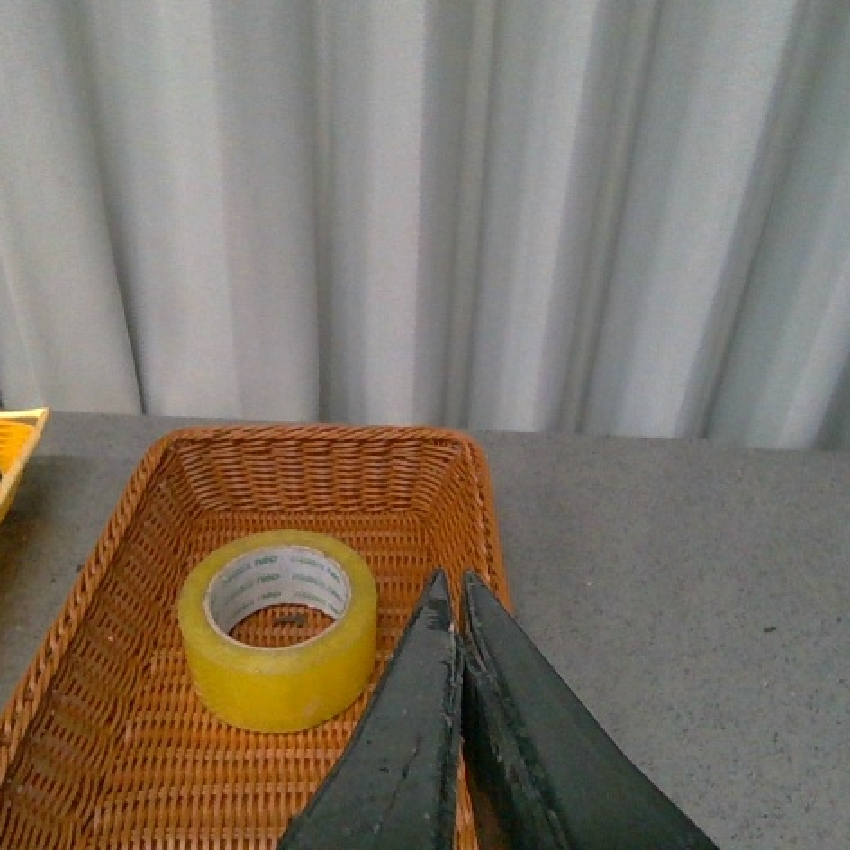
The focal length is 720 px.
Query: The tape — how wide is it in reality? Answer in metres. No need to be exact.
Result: I'd estimate 0.10 m.
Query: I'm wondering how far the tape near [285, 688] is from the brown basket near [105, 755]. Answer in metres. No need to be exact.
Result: About 0.10 m apart.
